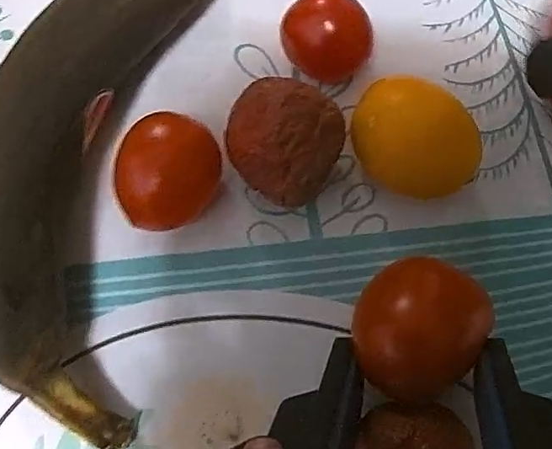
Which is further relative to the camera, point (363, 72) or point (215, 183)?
point (363, 72)

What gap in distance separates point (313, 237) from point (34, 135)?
80 millimetres

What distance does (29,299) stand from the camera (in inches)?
4.46

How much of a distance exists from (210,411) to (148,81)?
9.7 cm

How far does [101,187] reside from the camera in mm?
144

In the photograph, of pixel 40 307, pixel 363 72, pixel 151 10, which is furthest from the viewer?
pixel 363 72

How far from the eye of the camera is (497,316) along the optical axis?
13.7cm

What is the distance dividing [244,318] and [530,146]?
107 millimetres

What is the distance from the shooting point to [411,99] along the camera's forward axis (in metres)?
0.127

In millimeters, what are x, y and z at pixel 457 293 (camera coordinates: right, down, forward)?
(38, 15, 105)

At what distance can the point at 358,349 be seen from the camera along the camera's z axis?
109 mm

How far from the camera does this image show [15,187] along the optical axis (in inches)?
4.54

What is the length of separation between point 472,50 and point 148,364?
0.145 meters

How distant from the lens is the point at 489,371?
9.6 centimetres

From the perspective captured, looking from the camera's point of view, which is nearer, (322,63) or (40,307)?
(40,307)

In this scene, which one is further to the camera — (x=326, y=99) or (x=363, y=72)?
(x=363, y=72)

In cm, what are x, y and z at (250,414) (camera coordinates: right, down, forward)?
(-0.8, 4.8, 12.8)

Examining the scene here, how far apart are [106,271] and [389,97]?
0.088m

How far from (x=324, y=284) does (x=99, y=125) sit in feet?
0.269

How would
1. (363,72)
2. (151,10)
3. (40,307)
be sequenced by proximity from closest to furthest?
(40,307) → (151,10) → (363,72)

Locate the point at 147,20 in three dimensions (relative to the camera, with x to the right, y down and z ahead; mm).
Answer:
(-39, -57, 138)

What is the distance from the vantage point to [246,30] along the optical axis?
0.532 feet

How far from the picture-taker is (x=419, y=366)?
0.102 metres
